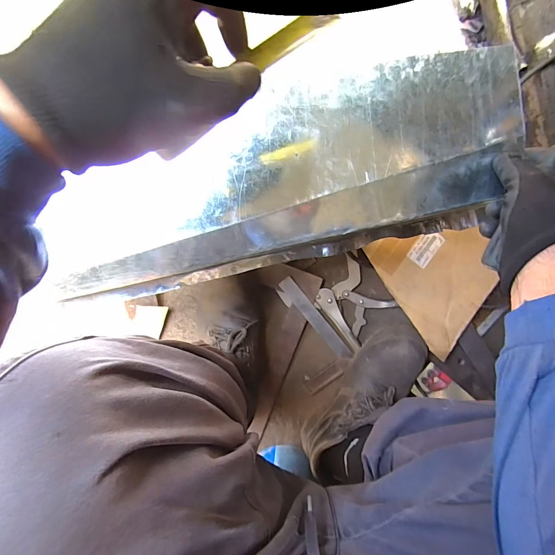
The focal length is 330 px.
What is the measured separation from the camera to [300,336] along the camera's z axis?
0.620 m

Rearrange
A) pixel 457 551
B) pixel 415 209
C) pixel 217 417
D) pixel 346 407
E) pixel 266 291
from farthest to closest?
pixel 266 291 > pixel 346 407 > pixel 415 209 > pixel 457 551 > pixel 217 417

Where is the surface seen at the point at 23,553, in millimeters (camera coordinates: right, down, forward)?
(-92, 100, 120)

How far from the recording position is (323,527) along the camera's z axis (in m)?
0.320

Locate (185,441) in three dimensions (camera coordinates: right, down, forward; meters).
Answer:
(-0.050, 0.090, 0.182)

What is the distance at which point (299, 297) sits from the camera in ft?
2.000

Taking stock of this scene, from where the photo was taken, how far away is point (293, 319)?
24.34 inches

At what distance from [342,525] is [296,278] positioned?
0.369 m

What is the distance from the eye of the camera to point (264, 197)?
359 millimetres

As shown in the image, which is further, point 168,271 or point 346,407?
point 346,407

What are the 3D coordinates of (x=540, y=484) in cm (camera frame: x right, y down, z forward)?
(16.7, 13.1, 21.1)

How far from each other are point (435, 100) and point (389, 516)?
1.339ft

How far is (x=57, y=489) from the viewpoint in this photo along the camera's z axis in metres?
0.128

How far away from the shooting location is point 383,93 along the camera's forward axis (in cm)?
34.1

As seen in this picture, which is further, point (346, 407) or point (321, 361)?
point (321, 361)

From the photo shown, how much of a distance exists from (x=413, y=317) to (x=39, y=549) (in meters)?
0.547

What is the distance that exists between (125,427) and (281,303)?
46.5 cm

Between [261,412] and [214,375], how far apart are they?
1.298 ft

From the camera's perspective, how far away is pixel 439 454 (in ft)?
1.091

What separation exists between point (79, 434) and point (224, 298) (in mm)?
415

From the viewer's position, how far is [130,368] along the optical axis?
190mm

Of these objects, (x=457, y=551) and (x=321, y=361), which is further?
(x=321, y=361)

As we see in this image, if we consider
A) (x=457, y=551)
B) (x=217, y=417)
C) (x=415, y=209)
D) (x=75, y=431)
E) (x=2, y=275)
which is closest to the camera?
(x=75, y=431)
